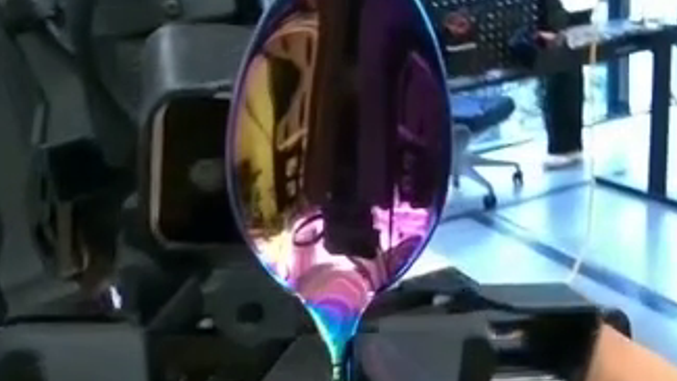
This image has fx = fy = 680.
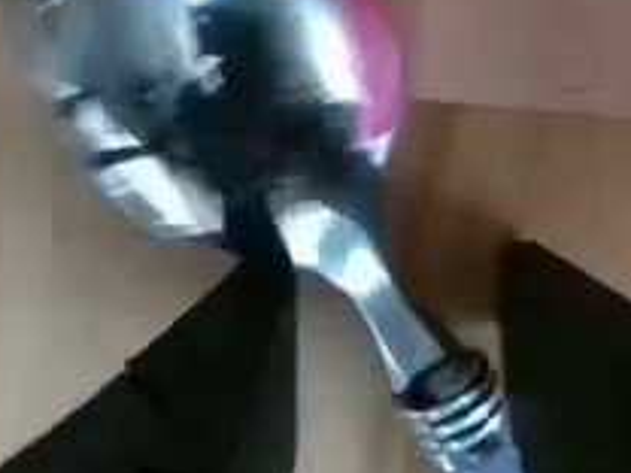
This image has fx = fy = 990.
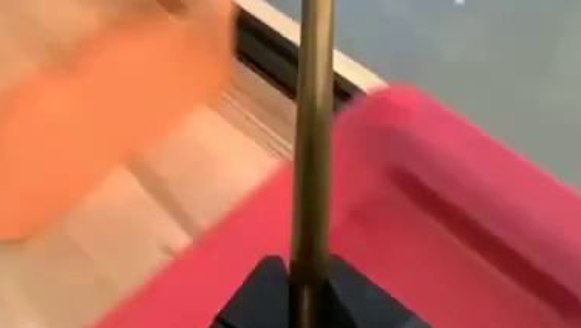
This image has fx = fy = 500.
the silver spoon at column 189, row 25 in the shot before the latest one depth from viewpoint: 9.1cm
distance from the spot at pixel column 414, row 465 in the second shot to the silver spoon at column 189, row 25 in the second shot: 6.1cm
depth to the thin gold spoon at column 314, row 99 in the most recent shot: 9.2cm
